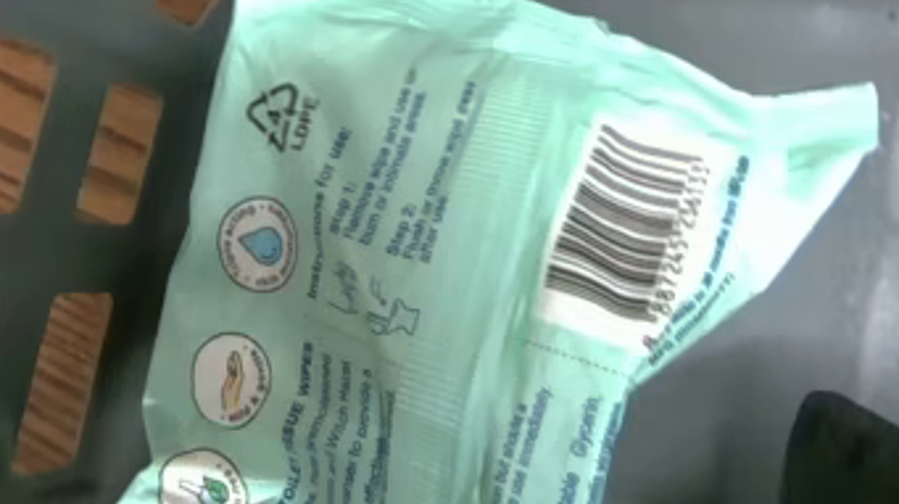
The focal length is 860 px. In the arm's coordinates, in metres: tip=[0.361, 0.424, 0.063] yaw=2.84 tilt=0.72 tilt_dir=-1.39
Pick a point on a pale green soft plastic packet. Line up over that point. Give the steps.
Pale green soft plastic packet: at (457, 267)
Where the gripper would land: (357, 423)
Error right in the image ~ 0.013 m
Error up in the image ~ 0.020 m
Image right, in the arm's axes = (cos(yaw), sin(yaw)) = (cos(2.84), sin(2.84)) = (-0.955, 0.297)
Image up, in the arm's axes = (-sin(yaw), cos(yaw)) = (-0.297, -0.955)
Move = error right * image right + error up * image up = 0.013 * (-0.955, 0.297) + 0.020 * (-0.297, -0.955) = (-0.018, -0.015) m
New position = tip + move = (0.361, 0.424) + (-0.018, -0.015) = (0.343, 0.409) m
Length of the move = sqrt((-0.018)**2 + (-0.015)**2) = 0.023 m
Already lined up (within 0.02 m)? 0.023 >= 0.02, so no
